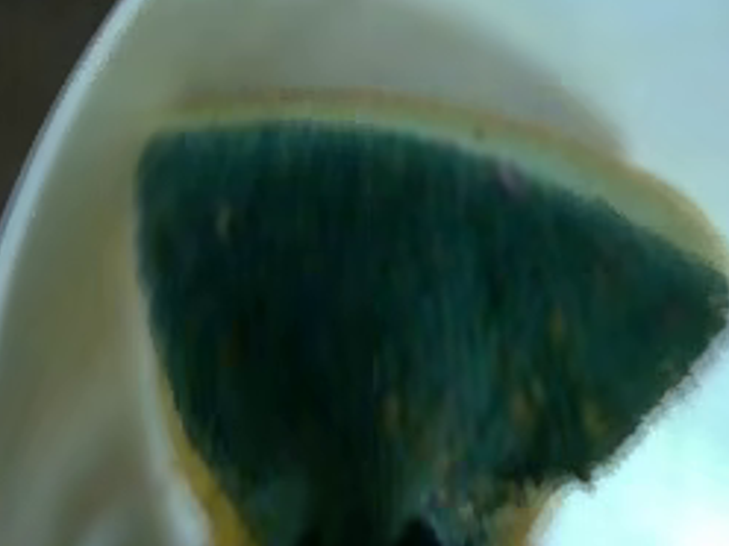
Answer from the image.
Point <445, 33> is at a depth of 11 centimeters.
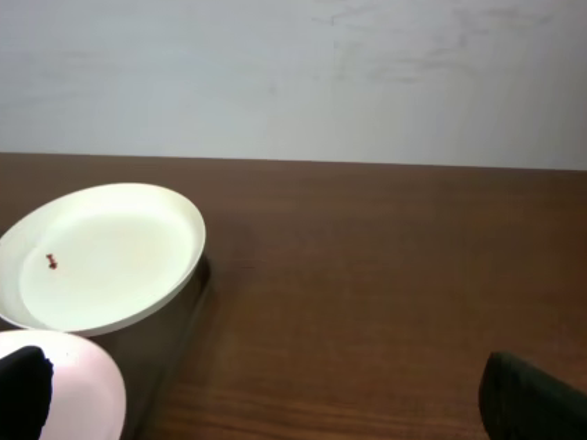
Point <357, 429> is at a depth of 27 centimeters.
